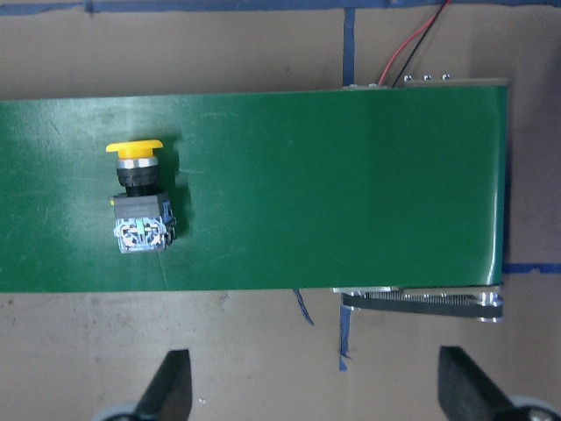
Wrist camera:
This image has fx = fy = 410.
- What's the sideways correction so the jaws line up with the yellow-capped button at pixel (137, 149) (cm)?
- Roughly 11.8 cm left.
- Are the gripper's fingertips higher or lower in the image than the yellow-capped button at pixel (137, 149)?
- In the image, the gripper's fingertips appear lower than the yellow-capped button at pixel (137, 149).
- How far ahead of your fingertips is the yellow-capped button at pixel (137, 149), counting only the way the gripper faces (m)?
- 0.148 m along the approach axis.
